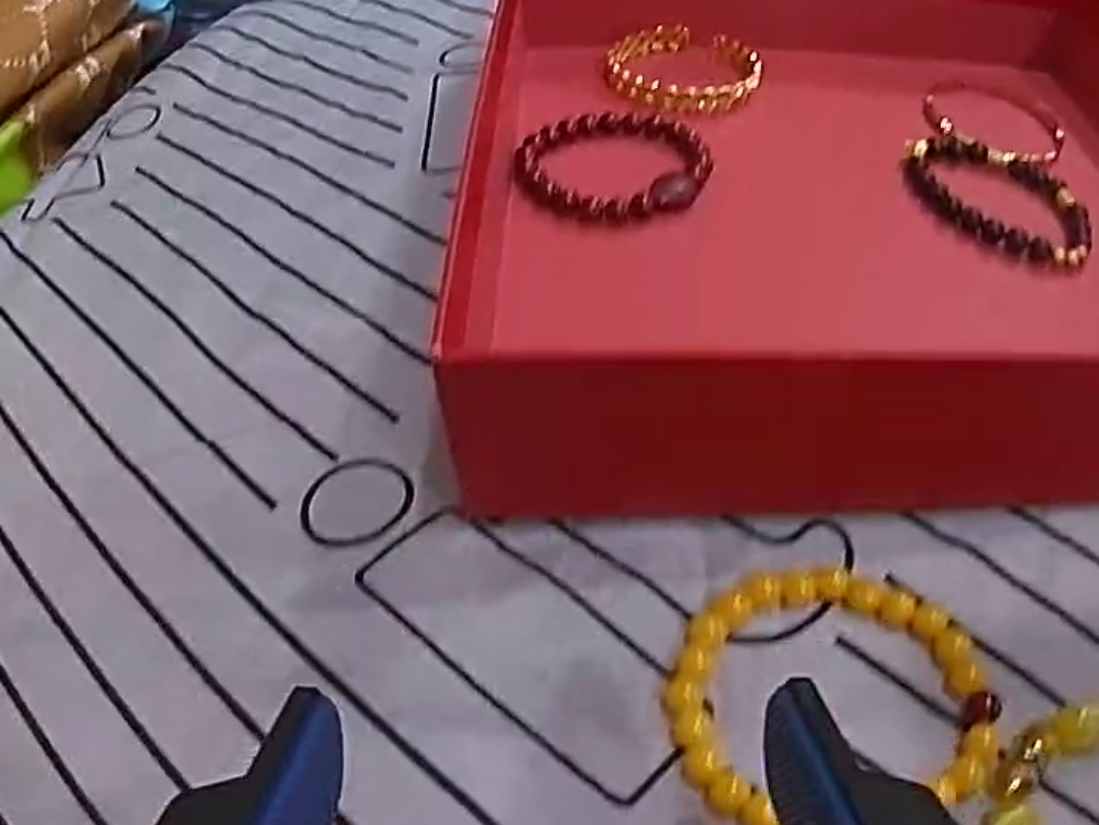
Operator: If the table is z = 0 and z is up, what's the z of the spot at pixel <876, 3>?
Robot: 1.0 inches
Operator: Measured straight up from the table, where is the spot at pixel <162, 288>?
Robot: 0.0 inches
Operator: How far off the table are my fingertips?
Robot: 1.7 inches
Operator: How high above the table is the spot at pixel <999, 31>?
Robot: 0.8 inches
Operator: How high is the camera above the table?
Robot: 6.5 inches
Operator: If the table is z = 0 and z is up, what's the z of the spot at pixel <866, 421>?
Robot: 1.3 inches
